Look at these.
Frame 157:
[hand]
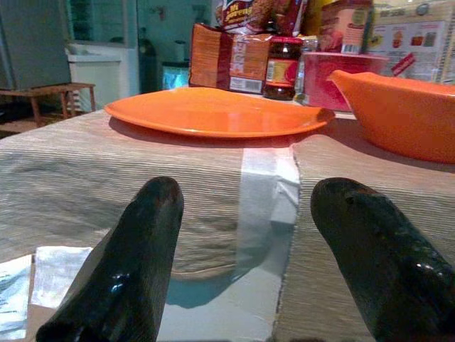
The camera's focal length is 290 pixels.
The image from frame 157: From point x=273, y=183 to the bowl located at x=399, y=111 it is 10.9 centimetres.
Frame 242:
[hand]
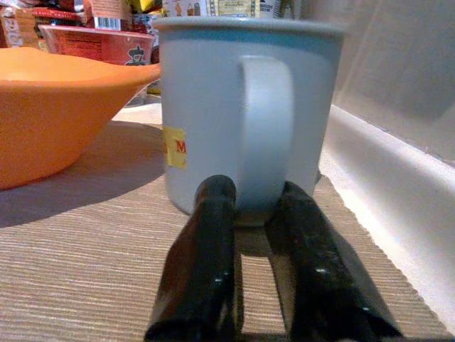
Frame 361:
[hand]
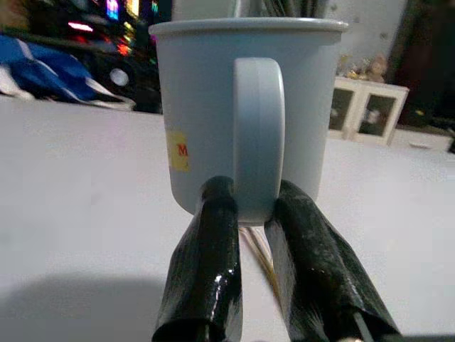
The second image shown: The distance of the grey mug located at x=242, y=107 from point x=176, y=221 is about 6.4 centimetres.
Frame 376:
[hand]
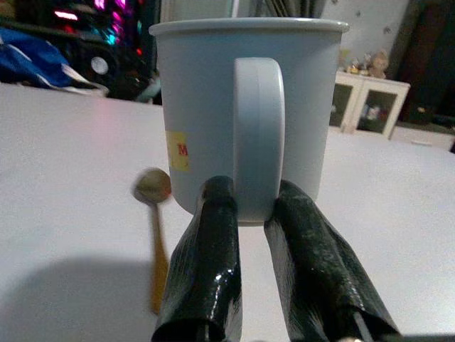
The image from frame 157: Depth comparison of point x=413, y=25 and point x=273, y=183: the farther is point x=413, y=25.
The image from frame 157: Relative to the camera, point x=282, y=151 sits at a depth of 23.2 centimetres.
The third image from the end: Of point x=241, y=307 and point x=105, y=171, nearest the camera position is point x=241, y=307.
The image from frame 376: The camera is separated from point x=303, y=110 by 11.4 centimetres.
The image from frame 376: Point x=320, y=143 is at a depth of 13.1 centimetres.
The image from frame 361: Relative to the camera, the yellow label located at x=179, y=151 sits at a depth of 12.8 centimetres.
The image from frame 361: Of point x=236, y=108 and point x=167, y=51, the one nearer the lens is point x=236, y=108.
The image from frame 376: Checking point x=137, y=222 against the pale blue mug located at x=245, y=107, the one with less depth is the pale blue mug located at x=245, y=107.
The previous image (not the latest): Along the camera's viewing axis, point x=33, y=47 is 77.0 centimetres out.
